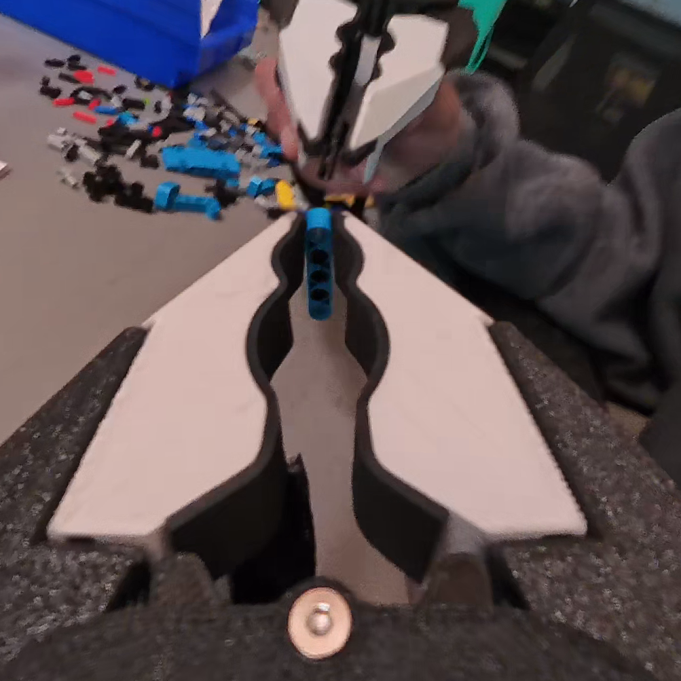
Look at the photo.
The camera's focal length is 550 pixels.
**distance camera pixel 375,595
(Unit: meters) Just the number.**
0.225

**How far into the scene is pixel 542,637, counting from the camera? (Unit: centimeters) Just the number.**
5.6

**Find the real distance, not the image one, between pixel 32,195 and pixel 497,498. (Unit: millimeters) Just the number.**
326

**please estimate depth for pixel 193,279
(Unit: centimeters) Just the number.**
31.2

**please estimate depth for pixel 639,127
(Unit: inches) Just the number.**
49.4

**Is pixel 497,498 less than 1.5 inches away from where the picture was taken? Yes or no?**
No

